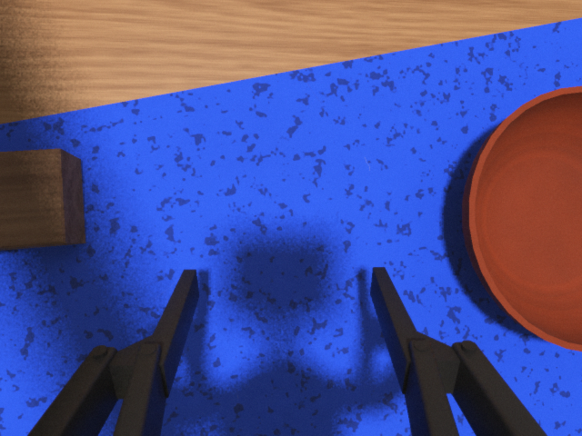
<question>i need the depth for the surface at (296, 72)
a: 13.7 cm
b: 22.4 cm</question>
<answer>b: 22.4 cm</answer>
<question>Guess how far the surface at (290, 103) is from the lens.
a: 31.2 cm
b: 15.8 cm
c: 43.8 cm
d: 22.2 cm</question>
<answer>d: 22.2 cm</answer>
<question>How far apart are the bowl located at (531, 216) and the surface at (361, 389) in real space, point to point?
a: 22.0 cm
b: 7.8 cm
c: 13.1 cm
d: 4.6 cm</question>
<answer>c: 13.1 cm</answer>
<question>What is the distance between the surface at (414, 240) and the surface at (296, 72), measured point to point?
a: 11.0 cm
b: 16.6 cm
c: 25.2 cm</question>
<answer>a: 11.0 cm</answer>
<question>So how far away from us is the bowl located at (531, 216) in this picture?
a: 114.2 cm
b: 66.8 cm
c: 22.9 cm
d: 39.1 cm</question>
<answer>c: 22.9 cm</answer>
